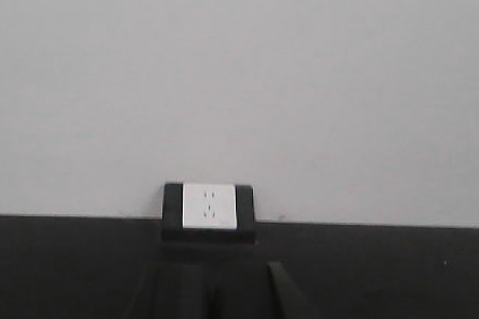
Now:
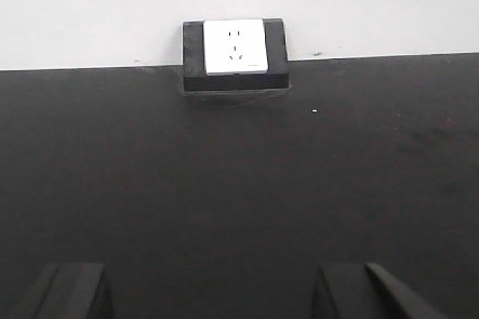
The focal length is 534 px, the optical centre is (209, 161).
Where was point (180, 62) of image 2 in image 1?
[159, 216]
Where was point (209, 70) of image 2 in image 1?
[185, 225]
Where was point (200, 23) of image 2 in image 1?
[180, 184]
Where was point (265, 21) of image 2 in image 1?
[237, 186]
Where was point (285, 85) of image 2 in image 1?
[252, 242]
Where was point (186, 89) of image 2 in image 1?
[163, 239]
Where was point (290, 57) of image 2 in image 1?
[257, 219]
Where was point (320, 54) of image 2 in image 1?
[285, 218]
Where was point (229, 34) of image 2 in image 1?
[205, 195]
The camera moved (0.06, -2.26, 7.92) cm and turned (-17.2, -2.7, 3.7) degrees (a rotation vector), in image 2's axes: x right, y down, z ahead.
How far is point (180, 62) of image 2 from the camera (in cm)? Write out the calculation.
Match in image 1: (159, 216)
Lens distortion: small
Corrected for the turn = (159, 216) rotated by (17.2, 2.7, -3.7) degrees = (182, 57)
Disparity in y = 57 - 62 = -5 px, too small to triangulate
Estimated depth ≈ 80.9 cm
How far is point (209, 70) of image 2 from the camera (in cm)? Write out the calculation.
Match in image 1: (185, 225)
Lens distortion: small
Corrected for the turn = (185, 225) rotated by (17.2, 2.7, -3.7) degrees = (209, 64)
Disparity in y = 64 - 70 = -6 px, too small to triangulate
Estimated depth ≈ 72.9 cm
